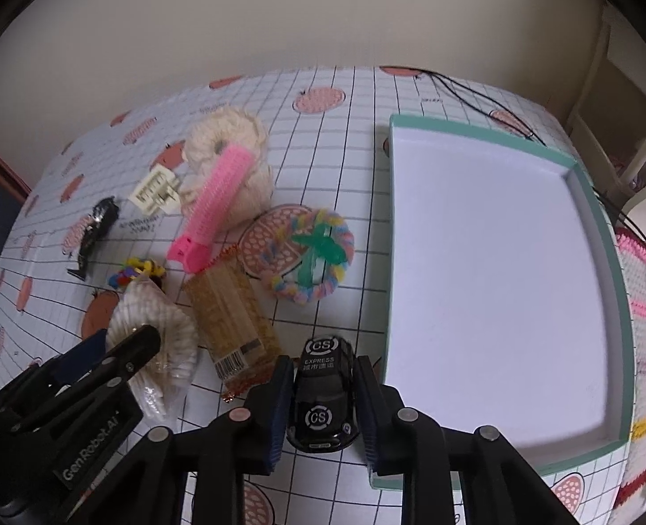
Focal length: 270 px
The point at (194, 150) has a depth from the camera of 224 millimetres.
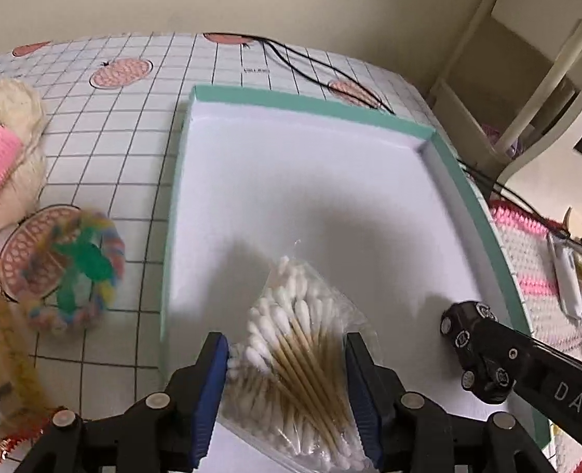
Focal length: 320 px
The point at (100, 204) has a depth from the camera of 179 millimetres.
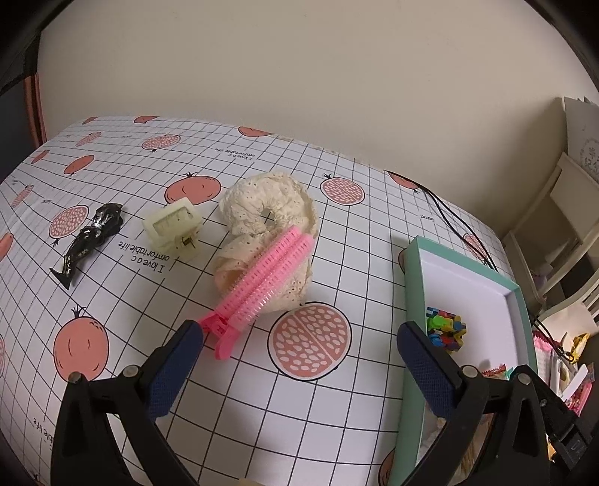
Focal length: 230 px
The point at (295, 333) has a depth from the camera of 174 millimetres.
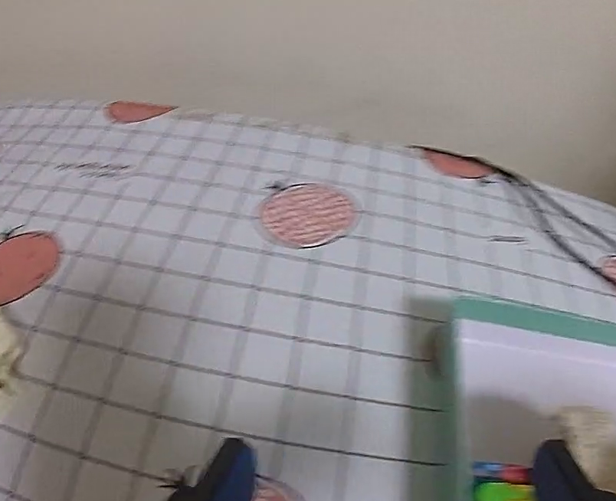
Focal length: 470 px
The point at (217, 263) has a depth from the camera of 277 millimetres.
